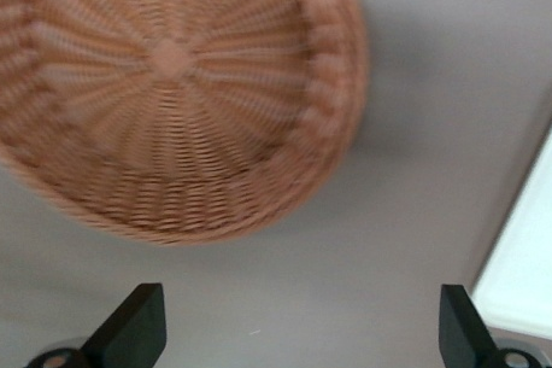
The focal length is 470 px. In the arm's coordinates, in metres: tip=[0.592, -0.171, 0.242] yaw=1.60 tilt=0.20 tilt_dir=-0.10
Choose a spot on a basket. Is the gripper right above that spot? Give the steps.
Basket: at (159, 44)
Going straight down, the gripper lands at: (329, 114)
Offset right in the image ≈ -0.132 m
Offset up in the image ≈ 0.050 m
Image right, in the arm's axes = (cos(yaw), sin(yaw)) = (cos(1.60), sin(1.60)) = (-0.029, 1.000)
Image up, in the arm's axes = (-sin(yaw), cos(yaw)) = (-1.000, -0.029)
Move = offset right × image right + offset up × image up = -0.132 × (-0.029, 1.000) + 0.050 × (-1.000, -0.029) = (-0.046, -0.133) m
Target = tip + move = (0.592, -0.171) + (-0.046, -0.133) = (0.546, -0.304) m
Length of the move = √((-0.046)² + (-0.133)²) = 0.141 m
Lined up (within 0.02 m)? 0.141 ≥ 0.02, so no
